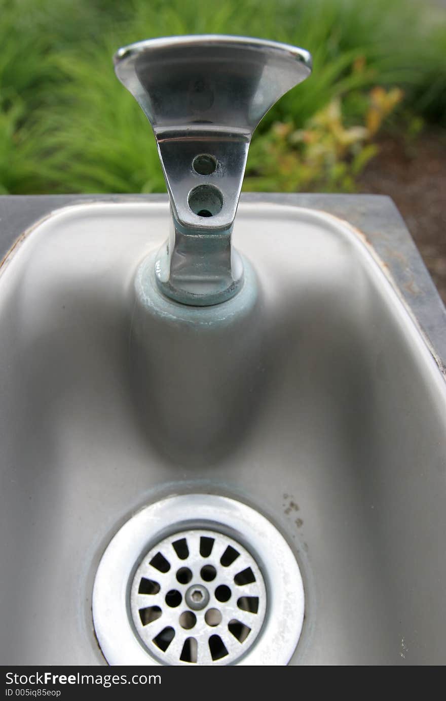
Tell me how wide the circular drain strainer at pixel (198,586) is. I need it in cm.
I'd estimate 7.4cm.
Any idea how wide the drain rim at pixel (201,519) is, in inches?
My estimate is 2.9in.
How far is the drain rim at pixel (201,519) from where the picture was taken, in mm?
Around 307mm.
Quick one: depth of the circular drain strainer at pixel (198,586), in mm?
Its depth is about 292mm.
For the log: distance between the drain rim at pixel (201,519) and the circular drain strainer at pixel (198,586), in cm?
Somewhere around 2.6cm.
